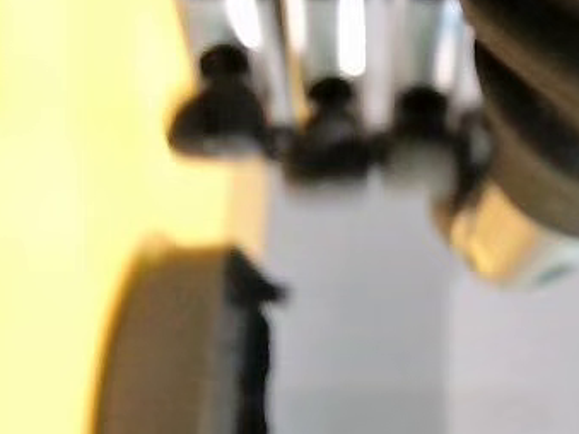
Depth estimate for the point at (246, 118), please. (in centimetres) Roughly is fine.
Roughly 11 cm.

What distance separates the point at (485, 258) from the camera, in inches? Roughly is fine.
Roughly 4 in.

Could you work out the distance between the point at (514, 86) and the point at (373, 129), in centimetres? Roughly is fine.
Roughly 5 cm.

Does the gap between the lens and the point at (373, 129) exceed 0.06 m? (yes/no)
Yes.

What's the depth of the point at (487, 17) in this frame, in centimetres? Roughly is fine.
Roughly 6 cm.

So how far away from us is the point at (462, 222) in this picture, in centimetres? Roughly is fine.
Roughly 10 cm.

